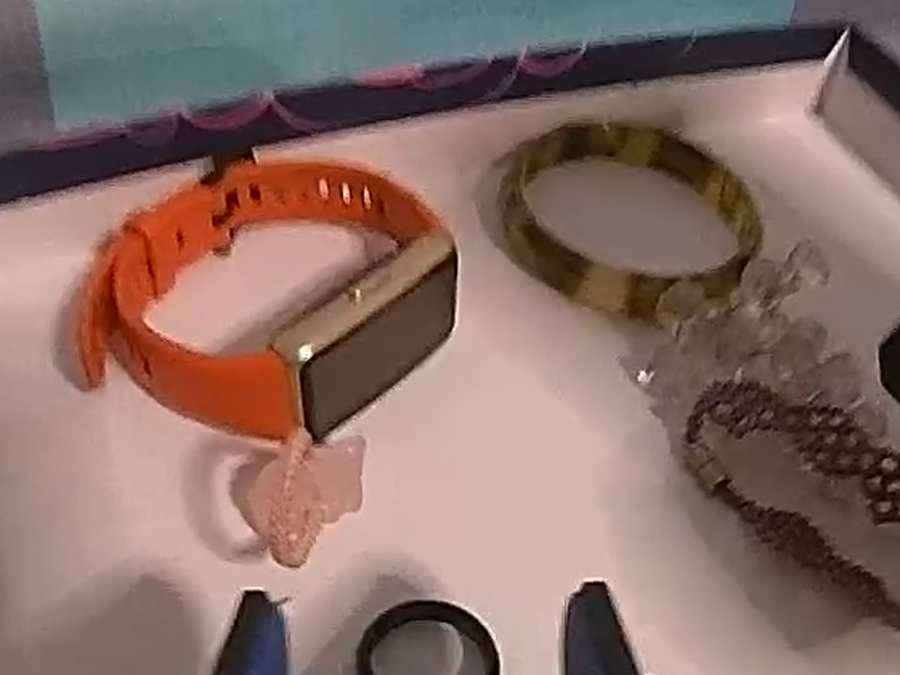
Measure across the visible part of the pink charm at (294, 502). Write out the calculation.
Real size ≈ 2.2 cm
Endpoints: (250, 528), (363, 463)
Size in the image = √((363 - 250)² + (528 - 463)²) = 130 px
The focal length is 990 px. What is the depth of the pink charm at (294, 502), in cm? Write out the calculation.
Distance = focal length · real size / size in the image = 990 · 2.2 / 130 = 16.8 cm
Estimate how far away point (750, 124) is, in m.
0.260
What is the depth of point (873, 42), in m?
0.246
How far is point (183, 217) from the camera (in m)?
0.197
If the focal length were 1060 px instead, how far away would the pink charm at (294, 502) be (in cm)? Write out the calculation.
Distance = focal length · real size / size in the image = 1060 · 2.2 / 130 = 17.9 cm
